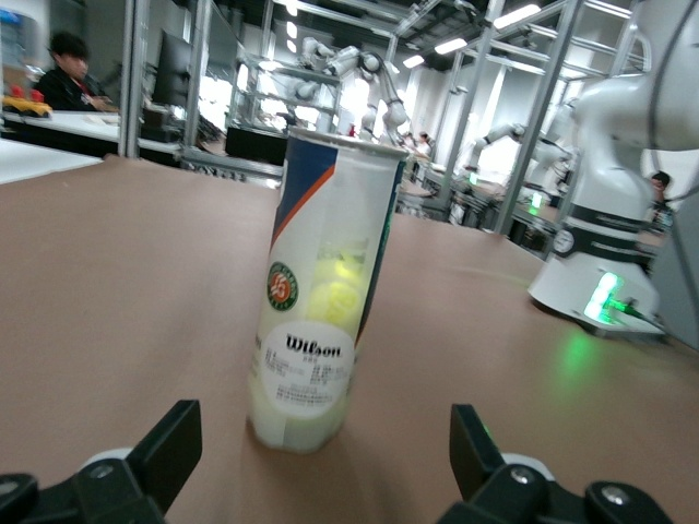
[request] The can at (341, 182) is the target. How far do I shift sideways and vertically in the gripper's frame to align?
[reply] 0.4 cm to the right, then 10.1 cm up
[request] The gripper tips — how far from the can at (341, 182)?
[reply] 12.4 cm
